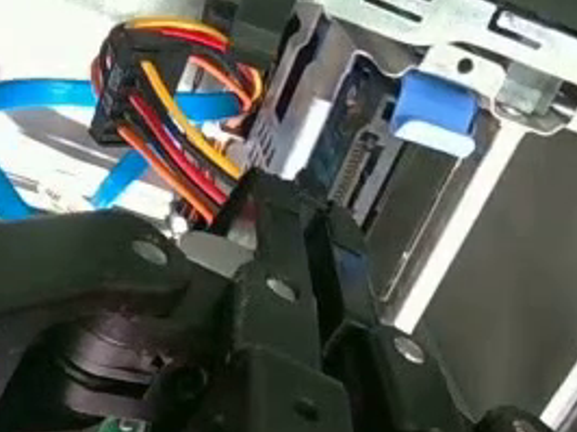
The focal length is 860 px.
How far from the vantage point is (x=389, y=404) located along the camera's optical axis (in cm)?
11.2

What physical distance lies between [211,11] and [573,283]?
14.3cm

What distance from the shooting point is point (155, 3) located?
0.318 metres

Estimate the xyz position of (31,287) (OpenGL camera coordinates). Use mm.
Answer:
(-28, -8, -92)

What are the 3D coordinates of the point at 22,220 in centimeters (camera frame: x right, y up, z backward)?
(-3.2, -0.1, -10.3)

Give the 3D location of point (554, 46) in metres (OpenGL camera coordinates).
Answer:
(0.049, 0.031, -0.165)

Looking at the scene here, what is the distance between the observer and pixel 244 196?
15.1 centimetres

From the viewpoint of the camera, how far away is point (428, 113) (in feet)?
0.586

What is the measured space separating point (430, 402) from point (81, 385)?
46mm

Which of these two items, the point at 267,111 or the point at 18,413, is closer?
the point at 18,413

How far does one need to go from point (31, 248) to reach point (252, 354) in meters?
0.029

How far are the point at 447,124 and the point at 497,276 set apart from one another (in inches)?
4.65

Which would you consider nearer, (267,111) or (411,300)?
(411,300)

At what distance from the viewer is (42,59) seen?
0.320 m

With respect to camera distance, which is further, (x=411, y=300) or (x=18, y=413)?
(x=411, y=300)

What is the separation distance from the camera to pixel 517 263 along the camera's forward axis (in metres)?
0.275

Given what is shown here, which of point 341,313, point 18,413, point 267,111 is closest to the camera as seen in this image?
point 18,413

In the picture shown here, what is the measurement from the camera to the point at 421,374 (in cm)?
12.1

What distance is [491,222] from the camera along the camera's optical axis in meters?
0.303

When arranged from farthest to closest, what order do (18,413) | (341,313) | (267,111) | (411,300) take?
(267,111)
(411,300)
(341,313)
(18,413)

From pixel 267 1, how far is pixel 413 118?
4.0 cm

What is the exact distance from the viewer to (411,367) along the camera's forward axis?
4.79 inches
